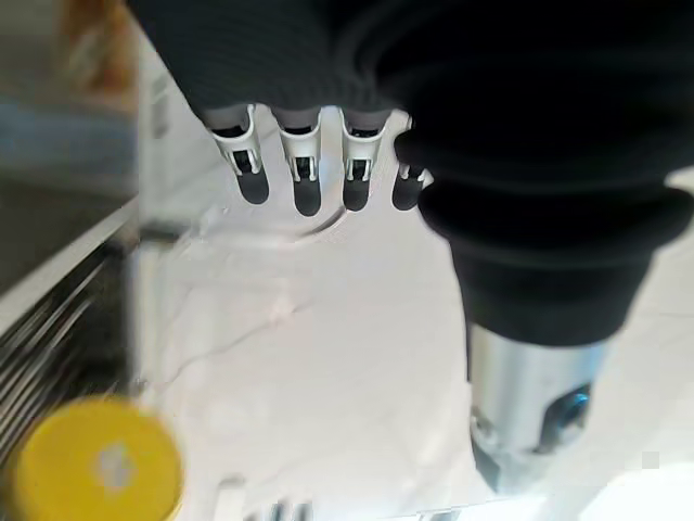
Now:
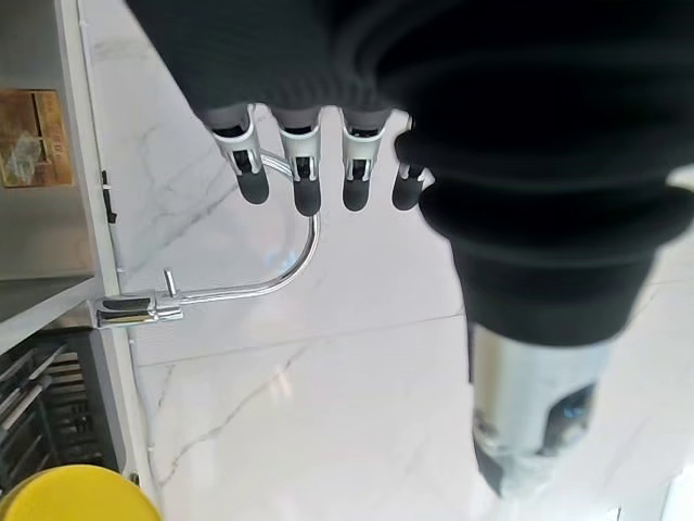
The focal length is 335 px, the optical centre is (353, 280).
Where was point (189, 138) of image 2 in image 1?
hidden
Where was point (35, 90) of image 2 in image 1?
out of view
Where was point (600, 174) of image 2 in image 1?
on the gripper
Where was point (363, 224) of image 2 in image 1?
hidden
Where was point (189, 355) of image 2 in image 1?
[207, 280]
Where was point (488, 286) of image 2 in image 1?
on the gripper
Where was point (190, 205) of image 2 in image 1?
hidden
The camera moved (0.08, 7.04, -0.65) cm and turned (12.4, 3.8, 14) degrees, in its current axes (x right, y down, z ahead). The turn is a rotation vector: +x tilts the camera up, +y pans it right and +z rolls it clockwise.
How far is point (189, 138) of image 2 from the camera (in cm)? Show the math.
In image 1: hidden, so can't triangulate
Depth ≈ 54.0 cm
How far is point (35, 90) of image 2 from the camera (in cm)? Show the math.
In image 1: out of view, so can't triangulate
Depth ≈ 38.3 cm
